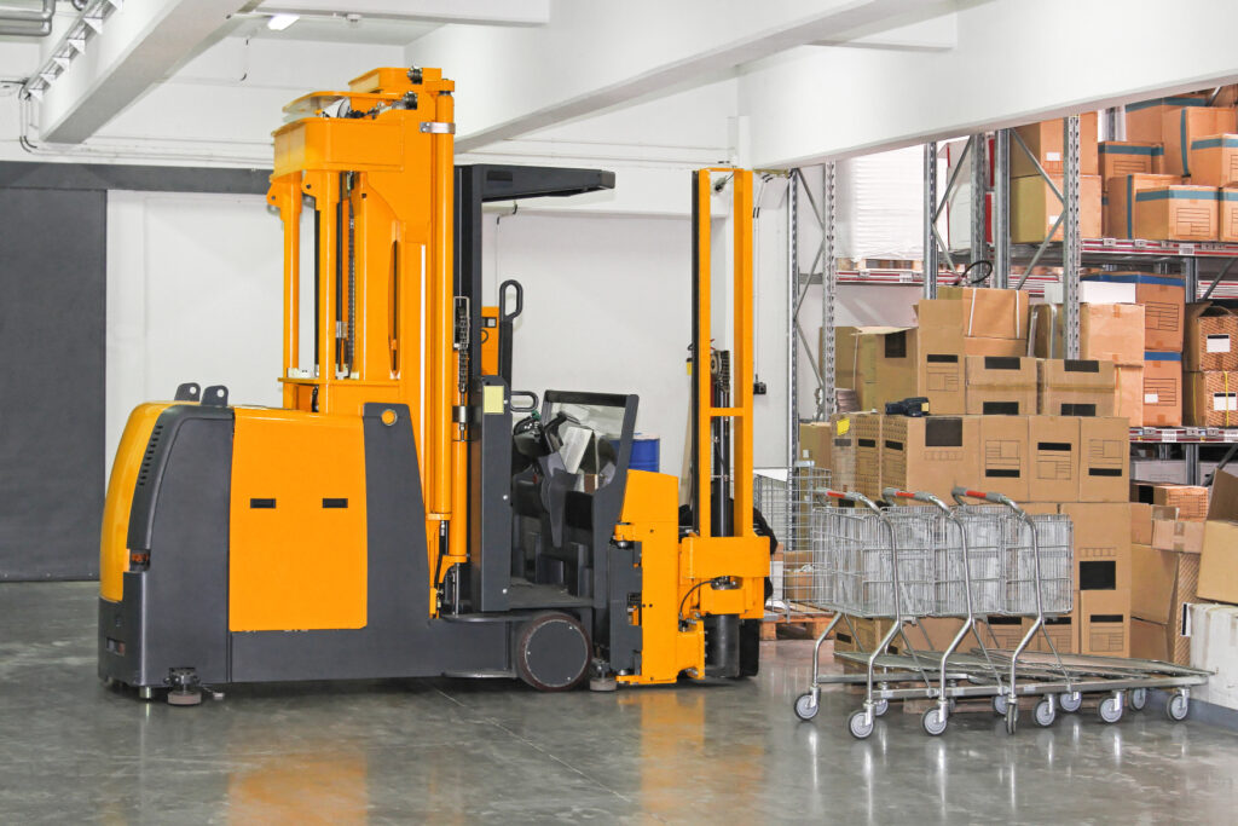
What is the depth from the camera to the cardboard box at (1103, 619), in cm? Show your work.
Edges: (1104, 590), (1104, 655)
Physical size across the view ≈ 34.4 cm
Size in the image = 655 - 590 = 65 px
Focal length ≈ 1640 px
Distance = focal length · physical size / size in the image = 1640 · 34.4 / 65 = 867.9 cm
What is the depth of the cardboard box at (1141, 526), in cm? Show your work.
Edges: (1140, 502), (1140, 544)
Physical size across the view ≈ 22.7 cm
Size in the image = 544 - 502 = 42 px
Distance = focal length · physical size / size in the image = 1640 · 22.7 / 42 = 886.4 cm
